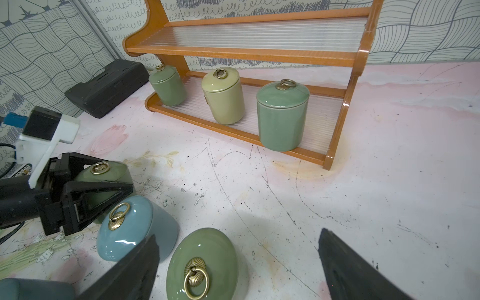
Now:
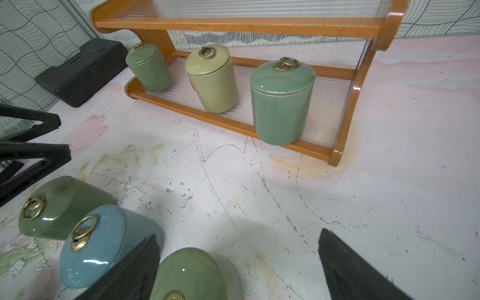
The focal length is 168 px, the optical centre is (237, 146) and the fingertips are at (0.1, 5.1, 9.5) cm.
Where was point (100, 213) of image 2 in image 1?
[132, 202]
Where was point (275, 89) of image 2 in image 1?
[277, 104]
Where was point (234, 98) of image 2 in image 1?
[242, 112]
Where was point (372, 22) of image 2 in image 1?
[348, 55]
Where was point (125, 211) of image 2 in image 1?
[151, 202]
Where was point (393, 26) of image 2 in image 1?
[363, 59]
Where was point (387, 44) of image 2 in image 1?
[361, 72]
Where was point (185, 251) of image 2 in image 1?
[204, 229]
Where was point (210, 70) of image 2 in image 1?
[223, 88]
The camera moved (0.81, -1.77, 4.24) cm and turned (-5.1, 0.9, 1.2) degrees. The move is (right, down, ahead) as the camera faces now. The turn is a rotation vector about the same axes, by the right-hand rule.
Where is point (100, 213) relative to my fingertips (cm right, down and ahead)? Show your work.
Match in image 1: (132, 202)
Lens distortion: small
With the camera's turn undone = (132, 202) rotated by (5.1, -0.9, -1.2) degrees = (132, 188)
Disparity in x = 132 - 100 = 32 px
Pixels from centre = 132 - 237 = -105 px
Depth = (focal length * move right - pixels from centre * move ahead) / disparity = (168 * 0.81 - (-105) * 4.24) / 32 = (136.08 - (-445.2)) / 32 = 581.28 / 32 = 18.2 cm
Right of the camera: about -14.8 cm
Down from the camera: about 6.8 cm
Offset = (right, down, depth) - fingertips = (-14.8, 6.8, 18.2) - (0.1, 5.1, 9.5) = (-14.9, 1.7, 8.7) cm
If I closed now, would that point be between the fingertips? no
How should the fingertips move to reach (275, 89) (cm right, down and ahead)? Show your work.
Match in image 1: (277, 104)
Lens distortion: small
With the camera's turn undone = (277, 104) rotated by (5.1, -0.9, -1.2) degrees = (274, 87)
Disparity in y = 87 - 89 = -2 px, too small to triangulate
Depth: about 19.2 cm
Right of the camera: about 4.4 cm
Down from the camera: about -6.1 cm
Offset = (right, down, depth) - fingertips = (4.4, -6.1, 19.2) - (0.1, 5.1, 9.5) = (4.3, -11.2, 9.7) cm
If I closed now, would that point be between the fingertips? no
